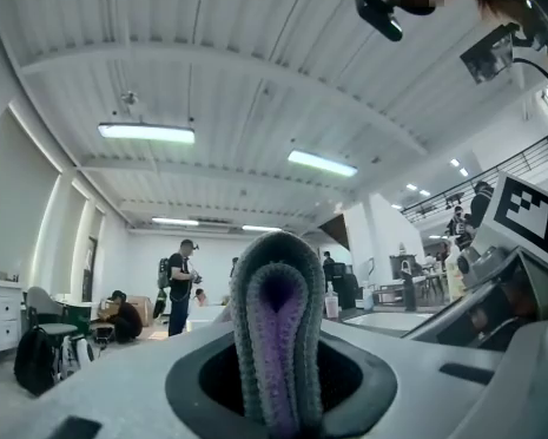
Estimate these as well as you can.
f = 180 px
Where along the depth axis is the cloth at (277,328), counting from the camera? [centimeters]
The distance from the camera to the cloth at (277,328) is 6.6 cm.
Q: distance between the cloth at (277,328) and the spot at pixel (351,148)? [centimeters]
The distance of the cloth at (277,328) from the spot at pixel (351,148) is about 316.3 cm.
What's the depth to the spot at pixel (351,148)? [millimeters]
The spot at pixel (351,148) appears at a camera distance of 2694 mm.
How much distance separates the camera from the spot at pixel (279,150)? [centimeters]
The spot at pixel (279,150) appears at a camera distance of 273.7 cm.
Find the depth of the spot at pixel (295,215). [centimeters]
Measured from the camera, the spot at pixel (295,215) is 534.7 cm away.
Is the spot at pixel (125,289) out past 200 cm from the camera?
Yes.
